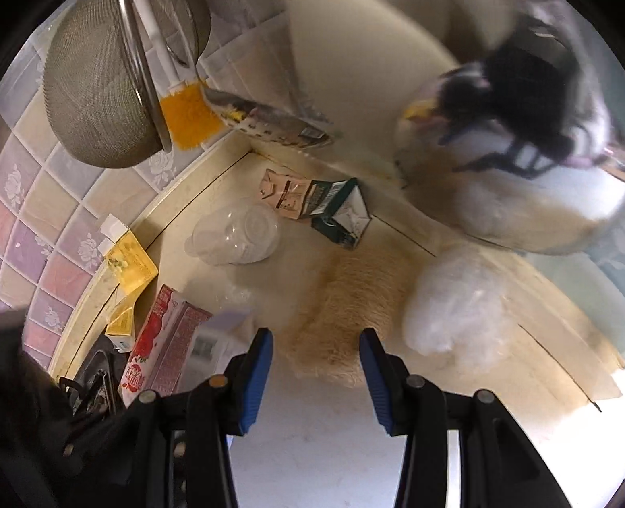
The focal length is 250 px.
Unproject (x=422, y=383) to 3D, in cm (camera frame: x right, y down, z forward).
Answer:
(3.9, 4.5, 7.1)

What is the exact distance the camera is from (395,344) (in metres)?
0.149

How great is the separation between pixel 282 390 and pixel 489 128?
0.621 feet

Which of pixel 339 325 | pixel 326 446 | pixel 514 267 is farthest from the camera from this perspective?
pixel 339 325

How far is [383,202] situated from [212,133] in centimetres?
17.5

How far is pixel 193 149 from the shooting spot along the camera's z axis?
12.81 inches

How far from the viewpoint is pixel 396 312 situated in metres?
0.161

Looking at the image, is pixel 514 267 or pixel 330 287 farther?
pixel 330 287

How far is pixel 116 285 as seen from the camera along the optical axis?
33.5 centimetres

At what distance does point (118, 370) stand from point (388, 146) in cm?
37.8

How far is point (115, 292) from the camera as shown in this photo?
33.4 centimetres

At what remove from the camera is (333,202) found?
17.1 cm

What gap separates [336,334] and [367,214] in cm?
9.8

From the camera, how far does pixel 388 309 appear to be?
16.4cm

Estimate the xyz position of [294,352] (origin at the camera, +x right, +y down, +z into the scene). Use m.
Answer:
(-0.013, 0.073, 0.172)

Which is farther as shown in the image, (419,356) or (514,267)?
(419,356)

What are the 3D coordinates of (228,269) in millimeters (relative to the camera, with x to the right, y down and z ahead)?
(-87, 15, 245)

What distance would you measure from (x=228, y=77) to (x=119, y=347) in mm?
316

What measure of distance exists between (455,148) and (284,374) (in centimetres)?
17.3

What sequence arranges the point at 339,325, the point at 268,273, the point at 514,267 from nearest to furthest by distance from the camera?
1. the point at 514,267
2. the point at 339,325
3. the point at 268,273

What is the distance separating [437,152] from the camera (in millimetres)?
73

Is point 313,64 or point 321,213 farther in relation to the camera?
point 321,213

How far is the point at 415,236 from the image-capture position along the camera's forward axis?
17.5 centimetres
